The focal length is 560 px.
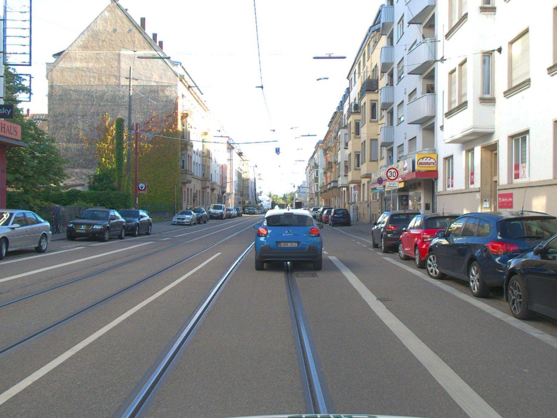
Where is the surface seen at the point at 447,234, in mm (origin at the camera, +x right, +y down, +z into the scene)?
(3712, 544, 12202)

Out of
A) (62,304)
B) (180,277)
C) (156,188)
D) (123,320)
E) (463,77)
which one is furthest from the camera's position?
(156,188)

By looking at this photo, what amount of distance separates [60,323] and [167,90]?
59558mm

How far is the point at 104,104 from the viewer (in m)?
64.9

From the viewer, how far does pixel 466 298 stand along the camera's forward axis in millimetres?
9891

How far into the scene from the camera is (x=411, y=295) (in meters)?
10.1

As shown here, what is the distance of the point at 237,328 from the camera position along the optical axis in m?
7.27

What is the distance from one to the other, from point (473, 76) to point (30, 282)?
16.3 m

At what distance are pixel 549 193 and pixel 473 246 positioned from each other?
278 inches

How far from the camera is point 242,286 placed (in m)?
11.0

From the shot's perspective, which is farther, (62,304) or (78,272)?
(78,272)

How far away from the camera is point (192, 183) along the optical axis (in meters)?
73.2

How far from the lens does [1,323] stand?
7704mm

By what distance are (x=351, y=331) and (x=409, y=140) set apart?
98.3ft

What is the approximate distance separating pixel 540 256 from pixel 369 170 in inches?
1576

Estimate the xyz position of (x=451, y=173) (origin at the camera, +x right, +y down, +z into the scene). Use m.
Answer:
(8.34, -1.65, 26.81)

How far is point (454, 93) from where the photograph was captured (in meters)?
23.5

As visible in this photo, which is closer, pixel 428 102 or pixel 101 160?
pixel 428 102

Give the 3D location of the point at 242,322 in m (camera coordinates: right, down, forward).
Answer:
(-0.48, 1.46, 7.62)

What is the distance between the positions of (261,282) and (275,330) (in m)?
4.41

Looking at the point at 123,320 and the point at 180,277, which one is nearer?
the point at 123,320

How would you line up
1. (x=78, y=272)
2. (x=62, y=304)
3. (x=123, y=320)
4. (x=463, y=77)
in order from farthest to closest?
(x=463, y=77), (x=78, y=272), (x=62, y=304), (x=123, y=320)

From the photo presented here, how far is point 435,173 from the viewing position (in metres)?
28.3
